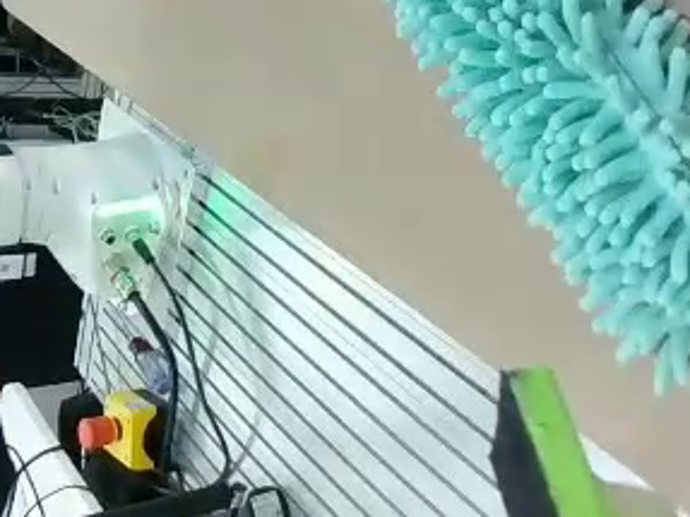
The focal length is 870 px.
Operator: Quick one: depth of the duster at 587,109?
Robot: 0.37 meters
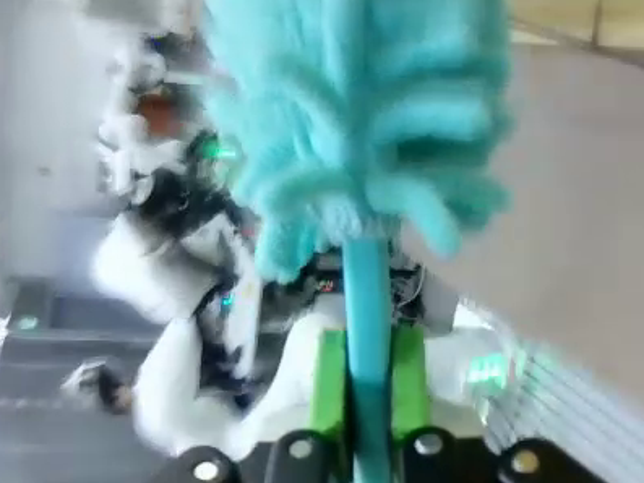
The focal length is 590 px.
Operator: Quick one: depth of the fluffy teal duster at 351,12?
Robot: 0.10 meters
